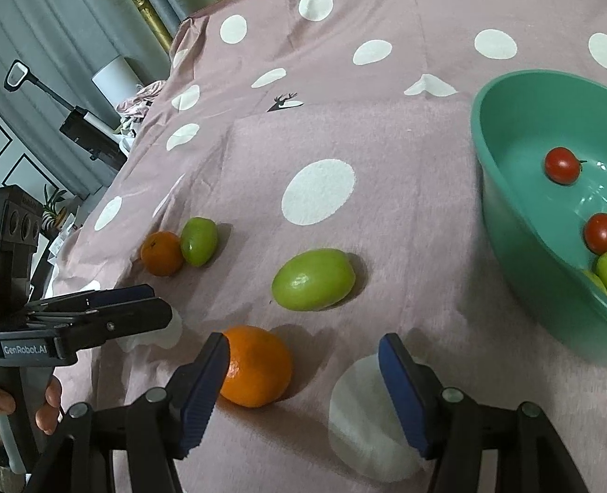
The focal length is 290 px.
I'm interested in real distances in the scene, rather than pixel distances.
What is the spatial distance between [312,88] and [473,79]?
23.1 centimetres

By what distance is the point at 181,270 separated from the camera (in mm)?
258

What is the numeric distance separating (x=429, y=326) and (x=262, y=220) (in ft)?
0.568

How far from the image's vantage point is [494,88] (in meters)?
0.131

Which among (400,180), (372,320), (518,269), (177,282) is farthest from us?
(177,282)

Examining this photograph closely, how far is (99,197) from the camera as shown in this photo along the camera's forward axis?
175.2 centimetres

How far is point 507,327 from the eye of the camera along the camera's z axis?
0.401 feet

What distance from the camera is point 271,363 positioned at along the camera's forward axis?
5.40 inches

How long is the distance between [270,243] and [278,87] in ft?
1.098

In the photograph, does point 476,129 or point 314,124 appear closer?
point 476,129

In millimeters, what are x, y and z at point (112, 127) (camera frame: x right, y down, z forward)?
(-1090, -705, 1281)

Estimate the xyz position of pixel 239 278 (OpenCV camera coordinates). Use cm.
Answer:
(-5.1, 2.6, 22.6)

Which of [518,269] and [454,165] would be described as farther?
[454,165]

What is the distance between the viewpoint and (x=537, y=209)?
0.154m

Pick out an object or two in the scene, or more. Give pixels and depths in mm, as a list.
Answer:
- white lamp [113, 75]: 829 mm
- lone green fruit [314, 280]: 159 mm
- teal bowl [526, 241]: 86 mm

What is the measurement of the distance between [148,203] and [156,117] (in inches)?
12.43

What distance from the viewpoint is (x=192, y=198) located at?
0.967ft

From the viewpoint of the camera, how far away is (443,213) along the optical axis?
159 millimetres
